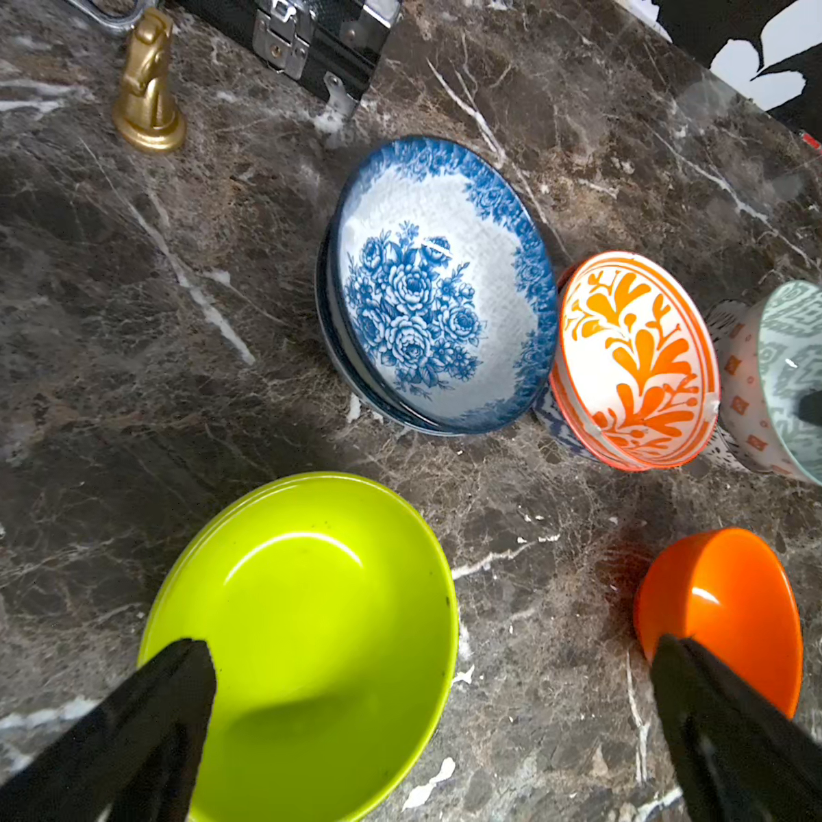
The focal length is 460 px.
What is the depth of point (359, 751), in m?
0.18
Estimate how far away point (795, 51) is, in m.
0.52
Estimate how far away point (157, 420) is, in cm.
19.8
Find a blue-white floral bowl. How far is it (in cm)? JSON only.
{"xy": [441, 272], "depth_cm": 24.1}
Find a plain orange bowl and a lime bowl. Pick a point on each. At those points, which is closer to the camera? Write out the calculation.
Plain orange bowl: at (715, 594), depth ≈ 31.1 cm
Lime bowl: at (309, 583), depth ≈ 20.4 cm
Compare the depths: 20.4 < 31.1
Closer: lime bowl
